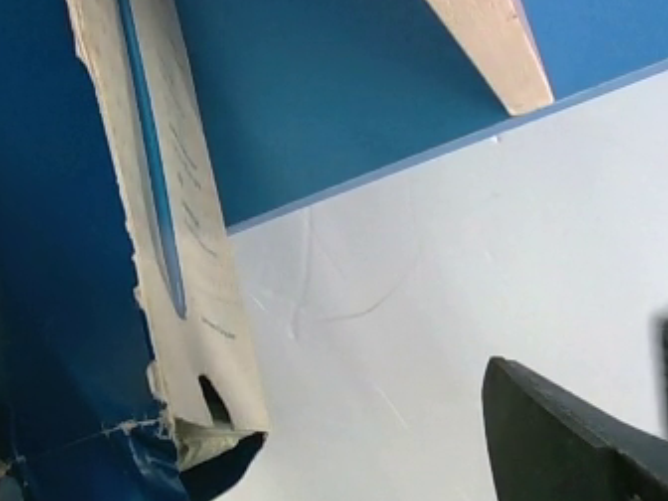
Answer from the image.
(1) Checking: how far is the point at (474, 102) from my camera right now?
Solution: Approximately 22.4 cm
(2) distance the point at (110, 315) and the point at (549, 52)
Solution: Approximately 15.1 cm
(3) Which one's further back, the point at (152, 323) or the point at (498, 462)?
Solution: The point at (498, 462)
